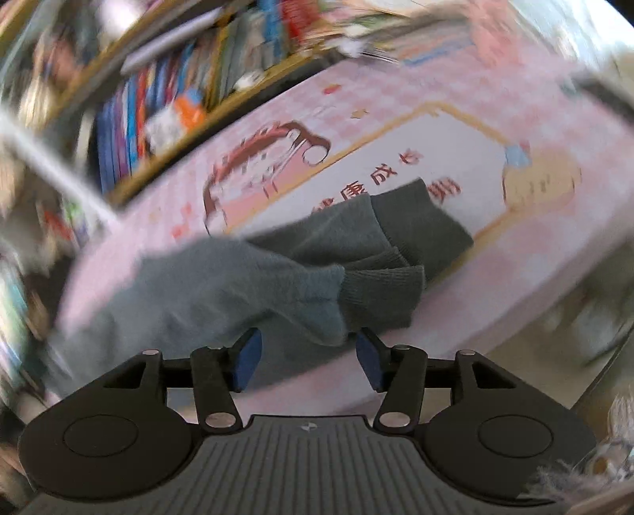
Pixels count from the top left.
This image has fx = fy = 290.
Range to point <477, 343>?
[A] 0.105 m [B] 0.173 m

[B]

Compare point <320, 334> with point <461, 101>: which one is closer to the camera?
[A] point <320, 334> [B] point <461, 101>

[A]

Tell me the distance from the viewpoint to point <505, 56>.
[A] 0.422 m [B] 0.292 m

[B]

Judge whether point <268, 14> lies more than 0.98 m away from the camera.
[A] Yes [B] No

[B]

